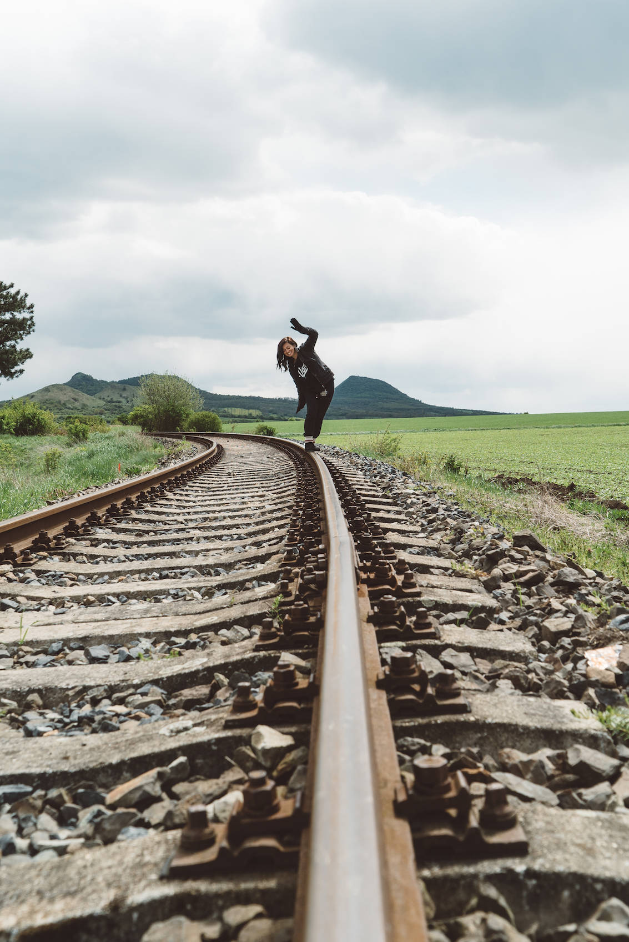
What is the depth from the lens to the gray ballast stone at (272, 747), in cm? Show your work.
Opposite edges: (254, 728), (284, 756)
Physical span across the view ≈ 10.2 cm
Span in pixels = √((284 − 254)² + (756 − 728)²) = 41 px
Focal length ≈ 600 px
Depth = focal length × physical span / span in pixels = 600 × 10.2 / 41 = 149.3 cm
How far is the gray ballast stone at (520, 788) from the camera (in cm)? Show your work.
Opposite edges: (490, 774), (558, 802)
Physical span across the view ≈ 17.0 cm
Span in pixels = √((558 − 490)² + (802 − 774)²) = 74 px
Depth = focal length × physical span / span in pixels = 600 × 17.0 / 74 = 137.8 cm
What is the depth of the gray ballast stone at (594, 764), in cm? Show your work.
Opposite edges: (566, 751), (618, 773)
Physical span across the view ≈ 13.8 cm
Span in pixels = √((618 − 566)² + (773 − 751)²) = 56 px
Depth = focal length × physical span / span in pixels = 600 × 13.8 / 56 = 147.9 cm
